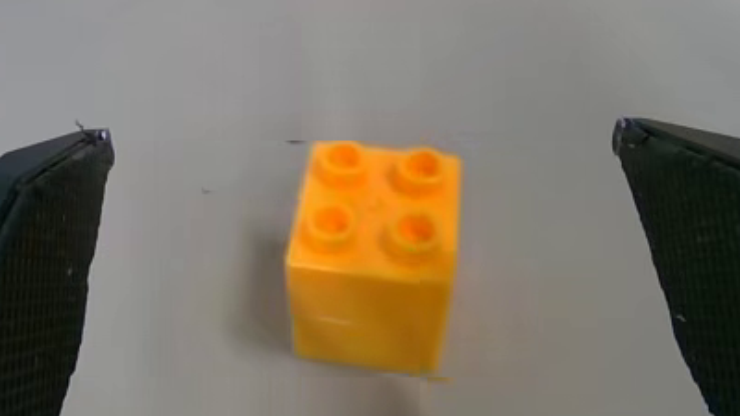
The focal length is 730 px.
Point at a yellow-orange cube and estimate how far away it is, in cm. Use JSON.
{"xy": [372, 241], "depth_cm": 13.6}
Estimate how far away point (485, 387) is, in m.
0.150
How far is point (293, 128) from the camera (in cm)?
20.1
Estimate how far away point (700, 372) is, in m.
0.082
